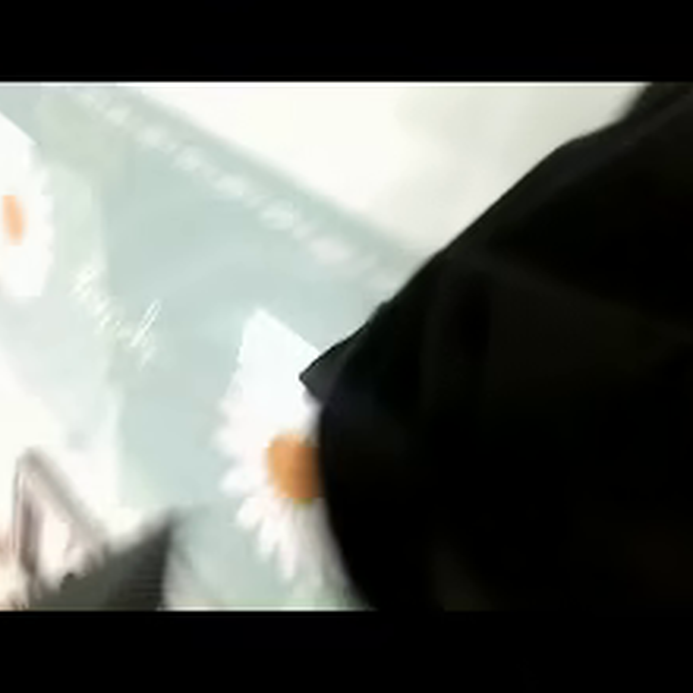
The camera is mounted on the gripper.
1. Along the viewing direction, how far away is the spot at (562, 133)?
23.4 centimeters.
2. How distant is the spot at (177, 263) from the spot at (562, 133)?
23.5 centimeters.
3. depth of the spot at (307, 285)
32.9 centimeters.
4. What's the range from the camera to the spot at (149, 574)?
15.8 centimeters.
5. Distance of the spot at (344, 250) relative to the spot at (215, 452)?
16.0 centimeters.
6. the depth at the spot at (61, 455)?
58.1 centimeters.
